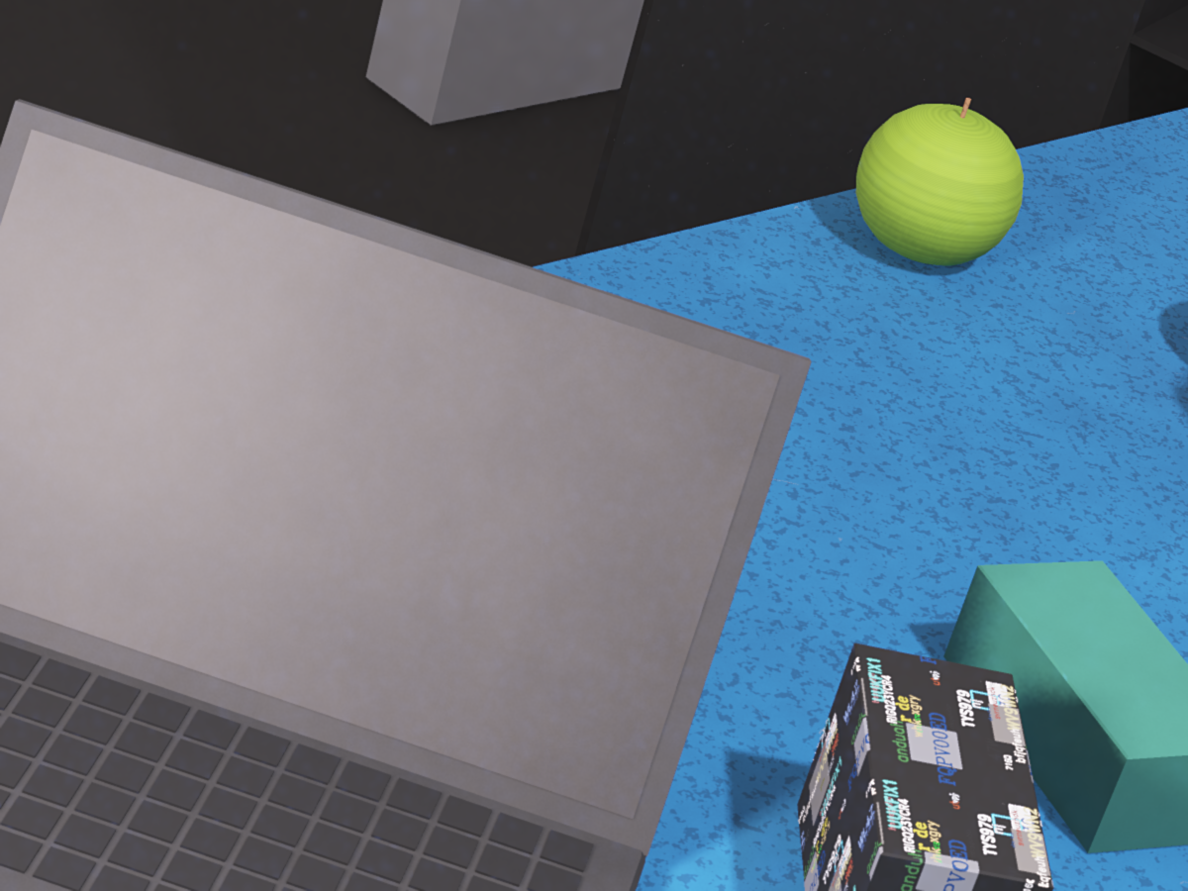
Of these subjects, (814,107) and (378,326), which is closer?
(378,326)

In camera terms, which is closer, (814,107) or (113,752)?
(113,752)

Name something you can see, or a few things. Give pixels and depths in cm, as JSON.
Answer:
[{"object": "box", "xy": [922, 782], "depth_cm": 107.1}]

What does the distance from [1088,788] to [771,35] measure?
114.5cm

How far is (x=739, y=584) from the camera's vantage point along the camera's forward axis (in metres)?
1.292

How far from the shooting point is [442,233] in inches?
131.73

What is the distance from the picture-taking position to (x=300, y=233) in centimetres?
111.9

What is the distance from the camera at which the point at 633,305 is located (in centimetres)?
111.0

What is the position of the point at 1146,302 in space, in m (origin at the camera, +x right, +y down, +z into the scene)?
(0.284, -0.073, 1.606)

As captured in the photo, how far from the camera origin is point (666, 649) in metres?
1.109

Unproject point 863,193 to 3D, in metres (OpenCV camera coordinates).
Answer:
(0.135, -0.126, 1.560)

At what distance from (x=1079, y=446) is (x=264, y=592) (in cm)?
48.8

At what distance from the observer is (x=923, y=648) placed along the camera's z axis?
1.285 meters

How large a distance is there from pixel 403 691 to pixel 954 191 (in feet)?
1.729

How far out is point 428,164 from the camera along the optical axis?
136.69 inches

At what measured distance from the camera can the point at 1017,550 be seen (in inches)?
53.86

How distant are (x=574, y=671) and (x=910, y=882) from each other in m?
0.148
